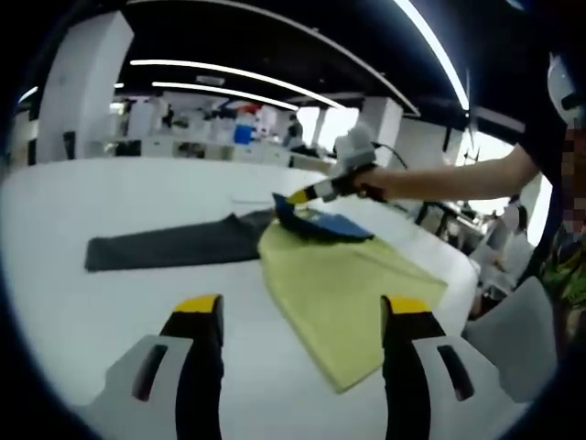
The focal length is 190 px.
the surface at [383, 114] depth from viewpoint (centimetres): 375
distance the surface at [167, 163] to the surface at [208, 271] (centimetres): 76
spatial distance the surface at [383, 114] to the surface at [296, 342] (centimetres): 473
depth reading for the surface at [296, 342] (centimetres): 19
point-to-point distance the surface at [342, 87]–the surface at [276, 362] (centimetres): 542
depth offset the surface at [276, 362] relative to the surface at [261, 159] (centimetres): -230
